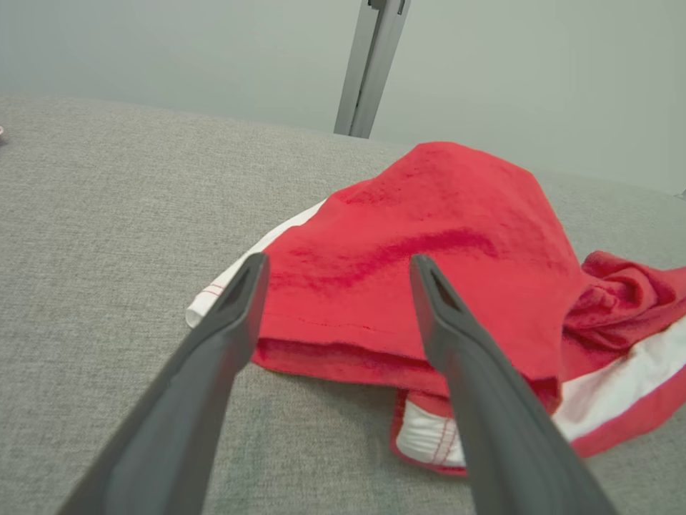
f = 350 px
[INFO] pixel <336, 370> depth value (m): 0.141
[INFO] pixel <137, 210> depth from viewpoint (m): 0.207
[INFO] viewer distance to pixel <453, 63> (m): 0.626
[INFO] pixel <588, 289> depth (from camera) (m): 0.174
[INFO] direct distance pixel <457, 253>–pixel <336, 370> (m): 0.082
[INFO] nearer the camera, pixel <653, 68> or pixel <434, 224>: pixel <434, 224>
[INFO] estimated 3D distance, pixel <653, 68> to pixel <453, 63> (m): 0.448
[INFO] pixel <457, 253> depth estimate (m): 0.172
